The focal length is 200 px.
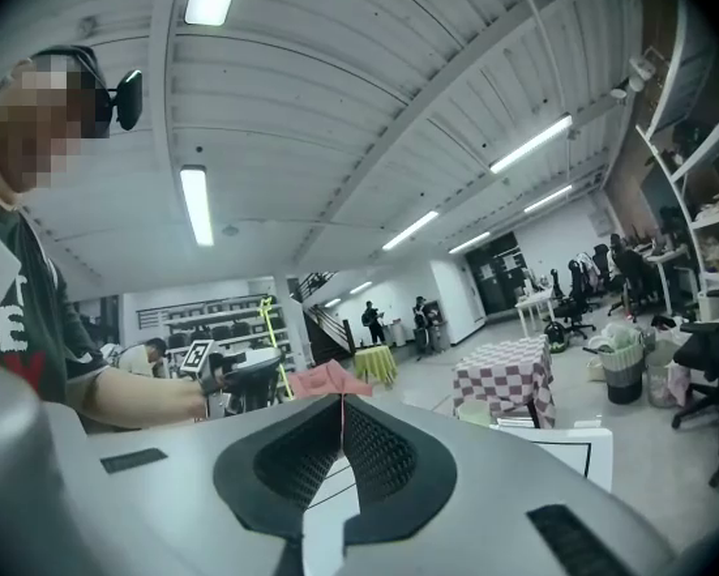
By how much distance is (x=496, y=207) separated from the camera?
4003 mm

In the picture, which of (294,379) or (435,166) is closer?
(294,379)

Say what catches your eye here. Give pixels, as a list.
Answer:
- stick (269,323)

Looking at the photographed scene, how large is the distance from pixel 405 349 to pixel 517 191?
185.96 inches

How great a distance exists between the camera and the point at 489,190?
3.216 m

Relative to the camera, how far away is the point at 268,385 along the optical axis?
0.296m

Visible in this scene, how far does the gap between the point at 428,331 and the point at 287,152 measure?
183.85 inches

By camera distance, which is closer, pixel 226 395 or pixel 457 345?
pixel 226 395

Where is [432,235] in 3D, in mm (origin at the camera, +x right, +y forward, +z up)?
(1900, 4904, 1360)

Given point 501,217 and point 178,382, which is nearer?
point 178,382

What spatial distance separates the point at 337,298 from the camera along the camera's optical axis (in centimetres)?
554.4

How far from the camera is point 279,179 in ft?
6.425

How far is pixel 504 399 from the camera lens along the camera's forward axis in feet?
3.346

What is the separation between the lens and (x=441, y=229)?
183.05 inches

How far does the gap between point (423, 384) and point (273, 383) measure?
3.209 m

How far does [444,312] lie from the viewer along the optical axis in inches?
188.47

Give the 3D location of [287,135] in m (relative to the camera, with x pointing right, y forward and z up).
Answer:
(-0.631, 1.470, 1.393)

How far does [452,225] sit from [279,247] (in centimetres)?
399.0
